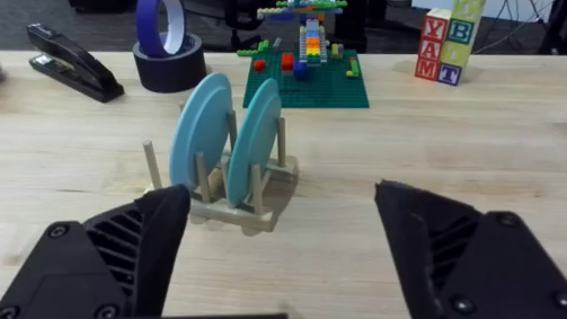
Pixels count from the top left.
[request] Determine the distance from pixel (295, 277) to pixel (277, 70). Give it in mm.
[reply] 346mm.
[request] Give me the range from the camera to pixel (295, 277). Give it in mm.
[reply] 333mm.
[request] Tell me which of pixel (5, 83) and pixel (486, 134) sits nearer to the lens.
[reply] Pixel (486, 134).
[request] So which is further, pixel (124, 143) or pixel (277, 70)?
[reply] Pixel (277, 70).
